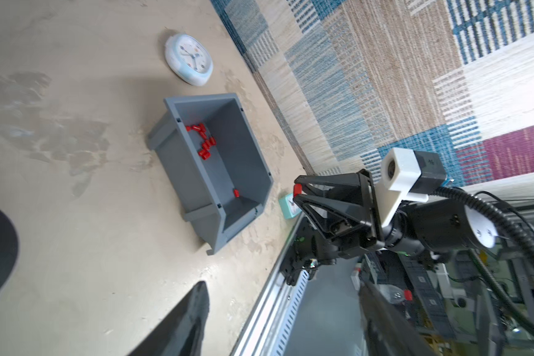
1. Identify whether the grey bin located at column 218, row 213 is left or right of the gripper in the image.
left
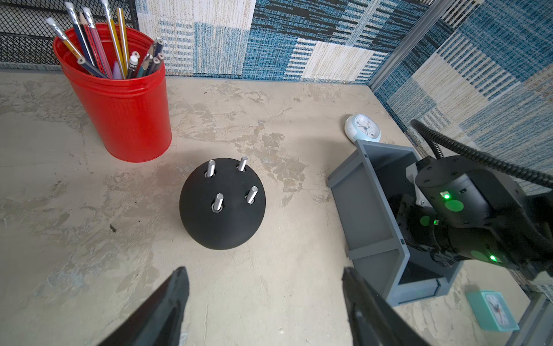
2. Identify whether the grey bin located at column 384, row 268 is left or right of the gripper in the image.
right
